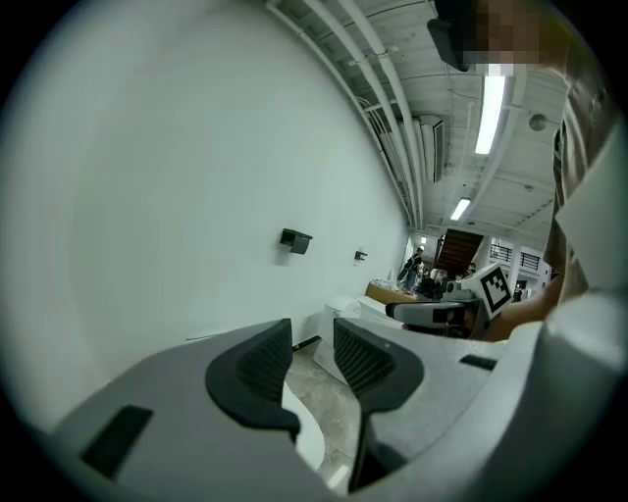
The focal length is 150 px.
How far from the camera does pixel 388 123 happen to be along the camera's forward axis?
134.5 cm

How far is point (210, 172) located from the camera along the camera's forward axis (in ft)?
1.782

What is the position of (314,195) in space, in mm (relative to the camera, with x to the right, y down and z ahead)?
(11, -397, 1051)

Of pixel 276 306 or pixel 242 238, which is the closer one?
pixel 242 238

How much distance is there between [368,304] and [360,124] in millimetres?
2170

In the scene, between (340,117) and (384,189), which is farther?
(384,189)

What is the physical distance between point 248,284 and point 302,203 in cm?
62.6

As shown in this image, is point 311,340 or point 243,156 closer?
point 243,156

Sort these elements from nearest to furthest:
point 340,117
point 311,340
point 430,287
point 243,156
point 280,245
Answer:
1. point 243,156
2. point 280,245
3. point 340,117
4. point 311,340
5. point 430,287

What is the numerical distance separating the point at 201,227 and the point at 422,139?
96.53 inches

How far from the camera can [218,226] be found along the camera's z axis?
24.82 inches

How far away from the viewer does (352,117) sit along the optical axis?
1.191m

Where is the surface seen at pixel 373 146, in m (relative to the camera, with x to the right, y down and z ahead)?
(0.782, -1.339, 1.625)

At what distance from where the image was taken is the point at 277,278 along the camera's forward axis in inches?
37.86

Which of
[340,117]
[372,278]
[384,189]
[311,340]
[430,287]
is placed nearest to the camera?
[340,117]

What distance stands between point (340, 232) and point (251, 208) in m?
0.885

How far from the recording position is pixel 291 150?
82.1 cm

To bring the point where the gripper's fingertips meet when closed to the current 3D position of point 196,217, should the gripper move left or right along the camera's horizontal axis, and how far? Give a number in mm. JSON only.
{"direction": "left", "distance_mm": 517}

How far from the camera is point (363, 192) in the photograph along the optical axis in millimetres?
1612

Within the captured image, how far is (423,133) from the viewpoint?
1.307 m

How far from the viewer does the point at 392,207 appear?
8.519 feet

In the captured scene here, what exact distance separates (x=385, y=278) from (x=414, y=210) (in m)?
1.875

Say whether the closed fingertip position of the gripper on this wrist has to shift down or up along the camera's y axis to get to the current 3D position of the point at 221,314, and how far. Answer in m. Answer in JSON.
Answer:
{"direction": "down", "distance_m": 0.305}

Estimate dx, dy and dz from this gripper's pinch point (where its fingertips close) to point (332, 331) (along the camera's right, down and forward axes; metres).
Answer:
(0.145, 0.603, 0.984)

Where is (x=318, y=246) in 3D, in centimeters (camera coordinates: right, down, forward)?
(4.5, -2.6, 120.5)

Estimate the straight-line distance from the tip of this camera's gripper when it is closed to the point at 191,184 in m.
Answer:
0.731

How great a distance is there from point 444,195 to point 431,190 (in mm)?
370
